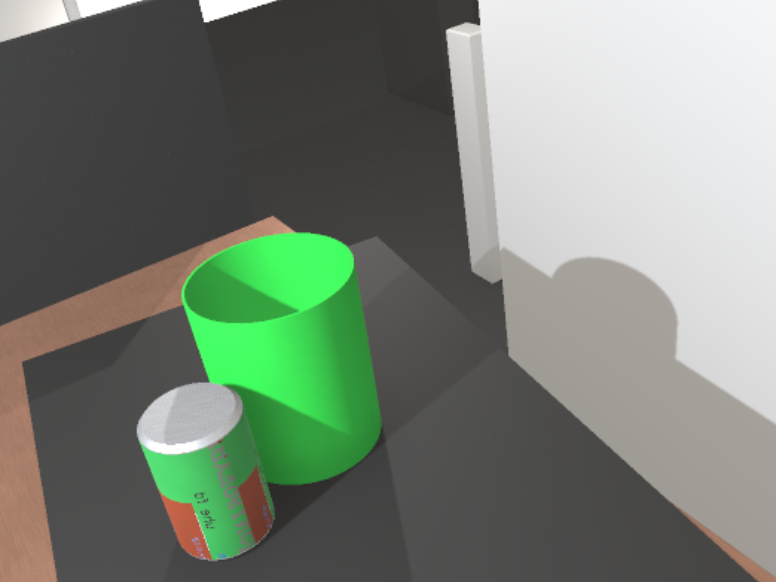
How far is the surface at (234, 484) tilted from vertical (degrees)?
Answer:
0
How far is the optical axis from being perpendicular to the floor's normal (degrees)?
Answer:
31
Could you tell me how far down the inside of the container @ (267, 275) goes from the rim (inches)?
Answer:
5.8
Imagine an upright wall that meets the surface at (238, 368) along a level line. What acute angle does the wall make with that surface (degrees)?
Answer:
1
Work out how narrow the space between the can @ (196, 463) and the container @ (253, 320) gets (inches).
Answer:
0.4
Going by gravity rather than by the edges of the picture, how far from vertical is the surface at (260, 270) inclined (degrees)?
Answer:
1
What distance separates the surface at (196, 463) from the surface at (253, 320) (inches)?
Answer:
7.4
